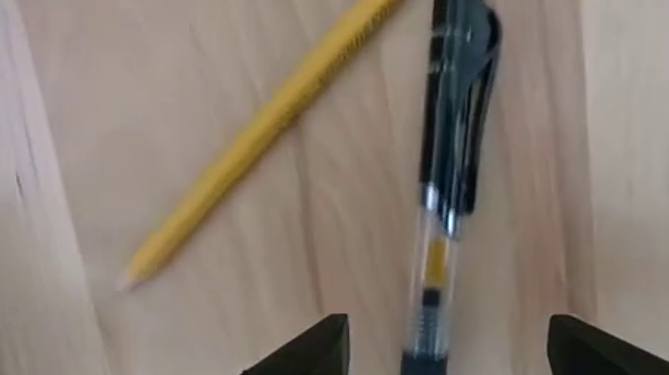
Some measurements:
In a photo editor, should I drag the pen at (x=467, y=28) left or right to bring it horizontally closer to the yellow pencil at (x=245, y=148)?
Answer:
left
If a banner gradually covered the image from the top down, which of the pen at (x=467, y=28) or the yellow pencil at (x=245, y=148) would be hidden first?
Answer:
the pen
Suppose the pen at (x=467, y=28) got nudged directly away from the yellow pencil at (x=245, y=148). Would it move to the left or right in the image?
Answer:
right
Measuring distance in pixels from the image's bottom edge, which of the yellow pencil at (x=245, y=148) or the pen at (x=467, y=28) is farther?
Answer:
the pen
